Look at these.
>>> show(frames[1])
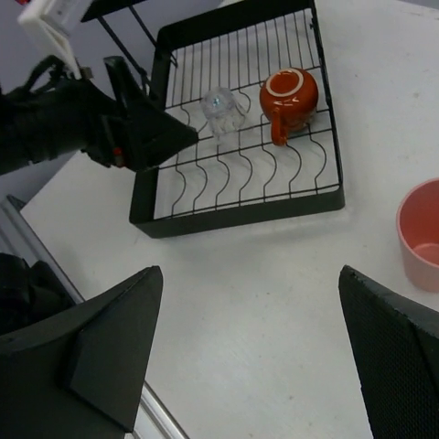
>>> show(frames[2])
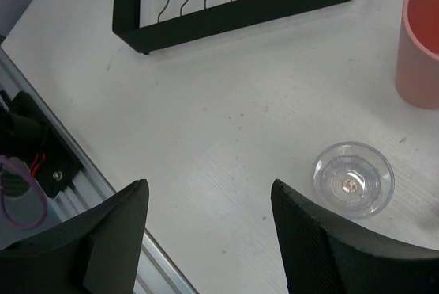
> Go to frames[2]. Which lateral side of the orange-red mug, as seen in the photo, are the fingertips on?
left
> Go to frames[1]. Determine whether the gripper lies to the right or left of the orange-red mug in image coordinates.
left
